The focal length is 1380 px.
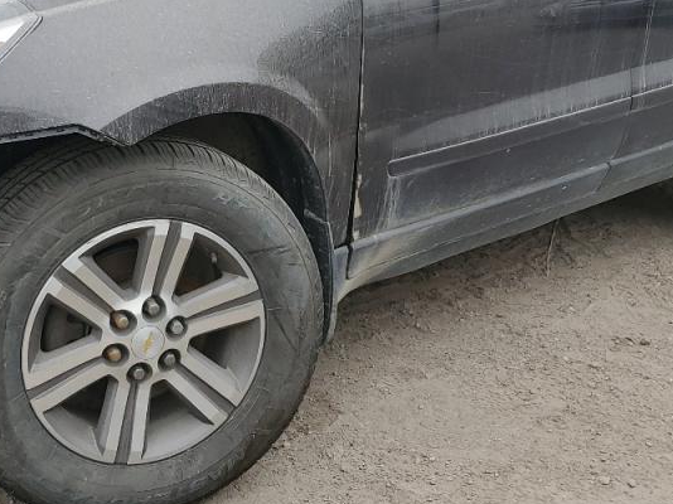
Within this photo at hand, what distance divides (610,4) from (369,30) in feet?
3.16

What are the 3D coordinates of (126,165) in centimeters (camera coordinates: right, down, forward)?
(-43, -18, 279)

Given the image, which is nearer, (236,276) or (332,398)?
(236,276)

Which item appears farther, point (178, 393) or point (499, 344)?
point (499, 344)

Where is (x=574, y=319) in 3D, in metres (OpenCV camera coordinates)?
(0.73, 0.20, 4.39)

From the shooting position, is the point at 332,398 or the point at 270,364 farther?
the point at 332,398

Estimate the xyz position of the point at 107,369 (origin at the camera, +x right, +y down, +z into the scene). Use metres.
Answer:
(-0.48, 0.25, 2.89)

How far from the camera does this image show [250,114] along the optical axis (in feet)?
9.98

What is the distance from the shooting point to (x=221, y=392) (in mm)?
3053

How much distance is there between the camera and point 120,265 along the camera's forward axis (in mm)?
2889

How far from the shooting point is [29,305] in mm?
2715

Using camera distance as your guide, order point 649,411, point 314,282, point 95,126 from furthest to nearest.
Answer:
point 649,411
point 314,282
point 95,126

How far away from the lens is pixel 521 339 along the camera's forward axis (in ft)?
13.8

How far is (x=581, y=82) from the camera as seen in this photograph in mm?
3861

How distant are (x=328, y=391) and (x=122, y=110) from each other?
1.30 m

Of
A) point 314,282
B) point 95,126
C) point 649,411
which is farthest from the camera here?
point 649,411

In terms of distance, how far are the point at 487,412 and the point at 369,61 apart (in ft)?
3.44

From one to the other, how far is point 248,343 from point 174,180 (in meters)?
0.45

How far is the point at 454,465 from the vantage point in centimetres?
344

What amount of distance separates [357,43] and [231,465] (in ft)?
3.29

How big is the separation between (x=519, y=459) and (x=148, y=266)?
1.16 meters

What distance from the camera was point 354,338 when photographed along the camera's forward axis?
410 cm

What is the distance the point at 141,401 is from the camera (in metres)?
2.94
